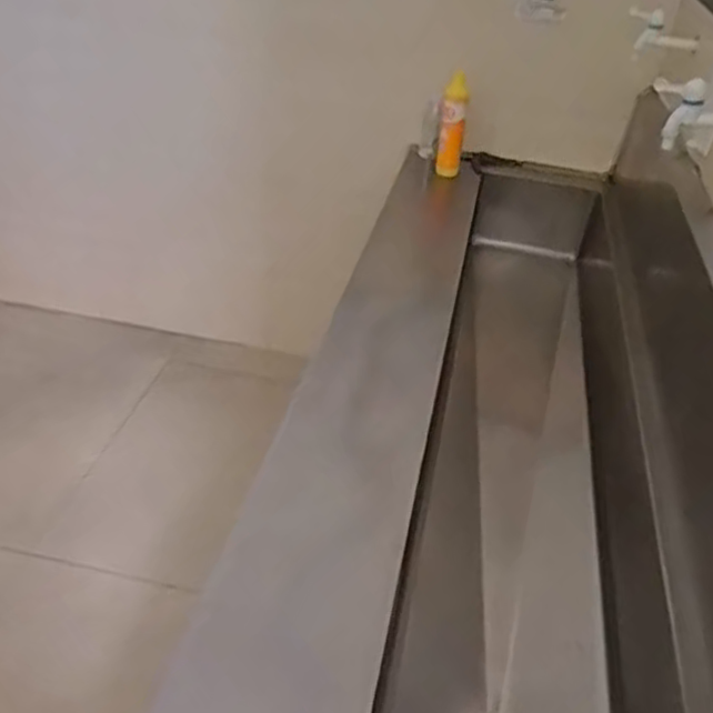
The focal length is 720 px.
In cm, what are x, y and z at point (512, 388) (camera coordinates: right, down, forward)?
(34.2, 6.9, 157.1)

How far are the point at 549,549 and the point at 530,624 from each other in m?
0.152

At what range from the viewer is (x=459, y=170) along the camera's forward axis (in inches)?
66.26

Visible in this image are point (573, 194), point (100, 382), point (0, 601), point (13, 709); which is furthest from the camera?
point (100, 382)

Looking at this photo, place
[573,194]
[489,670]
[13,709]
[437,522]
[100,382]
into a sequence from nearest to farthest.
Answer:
[489,670] → [437,522] → [13,709] → [573,194] → [100,382]

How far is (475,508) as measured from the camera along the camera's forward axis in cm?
115.9

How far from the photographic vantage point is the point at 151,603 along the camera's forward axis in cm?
153.9

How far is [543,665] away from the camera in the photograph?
963 millimetres

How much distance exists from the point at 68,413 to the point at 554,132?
1491mm

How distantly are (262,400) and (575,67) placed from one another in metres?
1.243

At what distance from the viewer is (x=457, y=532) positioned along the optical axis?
1.117 m

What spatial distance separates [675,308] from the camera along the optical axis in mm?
1143

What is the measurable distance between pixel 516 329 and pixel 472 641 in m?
0.828

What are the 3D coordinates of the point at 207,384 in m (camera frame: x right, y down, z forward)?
(-0.457, 0.087, 2.190)

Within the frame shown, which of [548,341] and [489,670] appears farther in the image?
[548,341]

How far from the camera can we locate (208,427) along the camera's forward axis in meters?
2.089

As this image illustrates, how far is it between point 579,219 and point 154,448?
1.275m

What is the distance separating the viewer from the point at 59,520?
1779 millimetres

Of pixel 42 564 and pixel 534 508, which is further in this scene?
pixel 42 564

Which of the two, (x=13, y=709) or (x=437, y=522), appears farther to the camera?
(x=13, y=709)

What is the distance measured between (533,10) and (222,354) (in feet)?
4.347

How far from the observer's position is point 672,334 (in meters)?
1.122

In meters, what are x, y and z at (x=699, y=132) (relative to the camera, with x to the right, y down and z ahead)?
(0.574, -0.375, 1.201)
